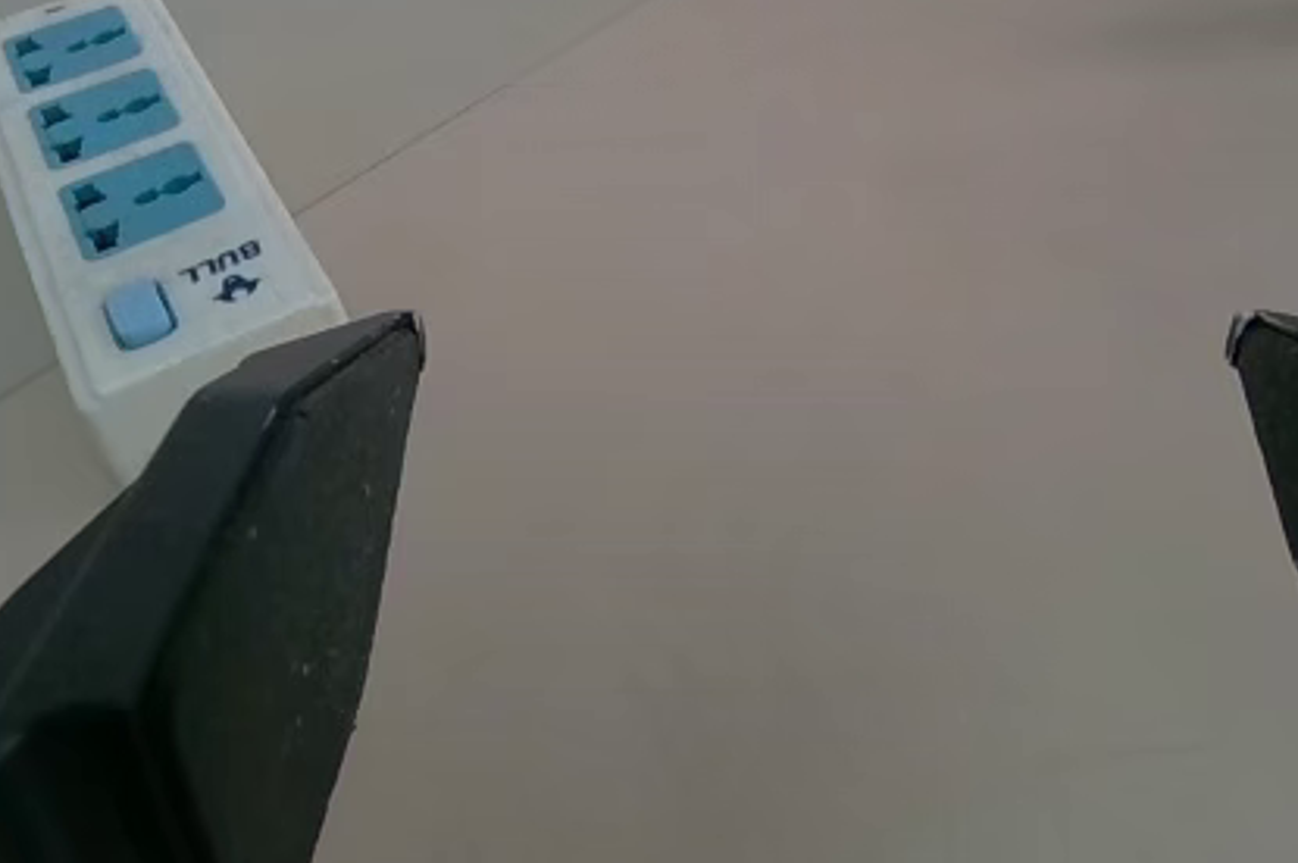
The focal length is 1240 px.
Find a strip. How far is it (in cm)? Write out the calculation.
Location: (145, 214)
Endpoints: (28, 267), (244, 147)
Size in the image = sqrt((244 - 28)^2 + (267 - 147)^2) = 247 px
True size ≈ 5.3 cm
Distance = focal length * true size / size in the image = 1240 * 5.3 / 247 = 26.6 cm
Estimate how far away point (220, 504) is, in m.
0.067
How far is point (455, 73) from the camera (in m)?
0.376
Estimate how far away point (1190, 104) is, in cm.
34.6
